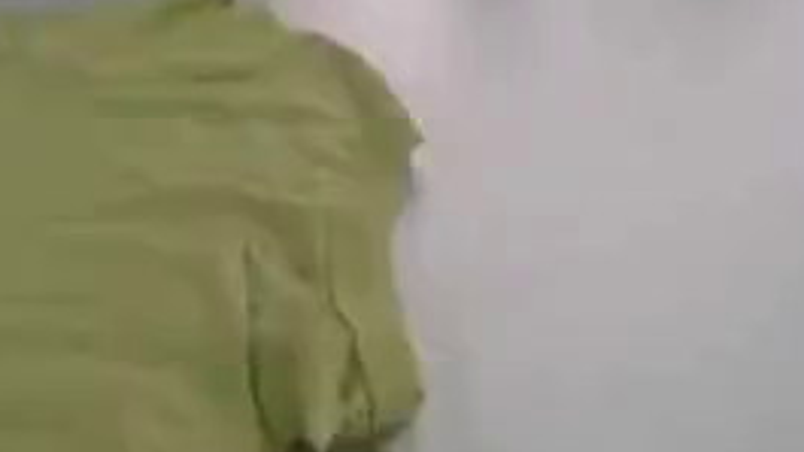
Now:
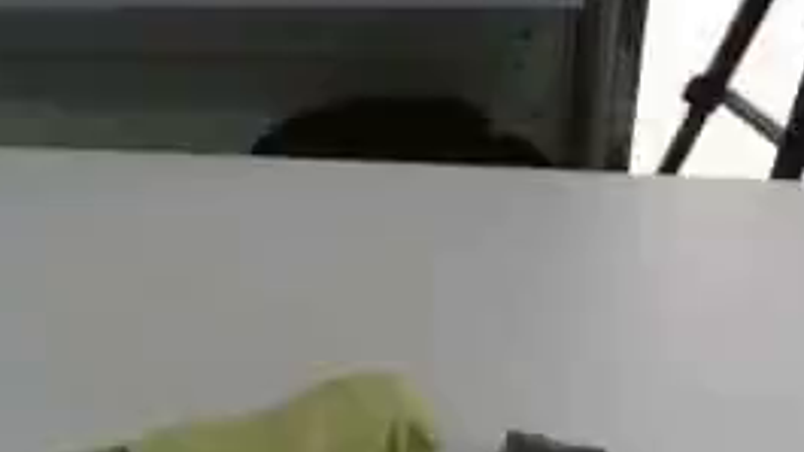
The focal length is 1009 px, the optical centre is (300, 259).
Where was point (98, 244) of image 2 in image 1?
out of view
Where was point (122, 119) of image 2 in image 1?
out of view
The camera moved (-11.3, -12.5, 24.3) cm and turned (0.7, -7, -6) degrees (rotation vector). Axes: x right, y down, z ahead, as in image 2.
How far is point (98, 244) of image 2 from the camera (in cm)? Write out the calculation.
Match in image 1: out of view, so can't triangulate
Estimated depth: about 31.6 cm
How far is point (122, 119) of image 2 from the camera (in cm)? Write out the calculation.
Match in image 1: out of view, so can't triangulate
Estimated depth: about 126.2 cm
